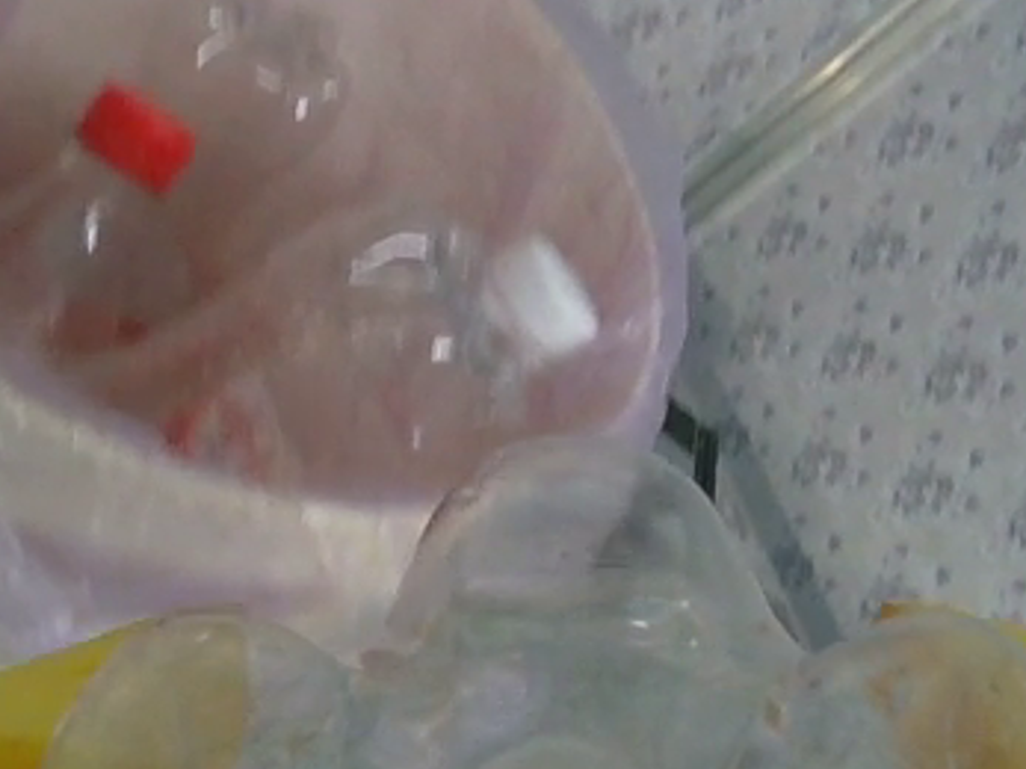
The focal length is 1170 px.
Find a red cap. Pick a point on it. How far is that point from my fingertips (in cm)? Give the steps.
Where the fingertips would meet: at (557, 678), depth ~ 9.3 cm
Red cap: at (128, 134), depth ~ 31.1 cm
Forward = object depth - fingertip depth = 31.1 - 9.3 = 21.8 cm
Right of the fingertips ~ -11.2 cm
Down from the fingertips ~ -6.4 cm
Distance = sqrt(forward**2 + right**2 + down**2) = sqrt(21.8**2 + (-11.2)**2 + (-6.4)**2) = 25.3 cm
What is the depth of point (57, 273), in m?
0.314
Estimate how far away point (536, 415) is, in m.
0.274
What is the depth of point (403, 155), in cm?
39.9
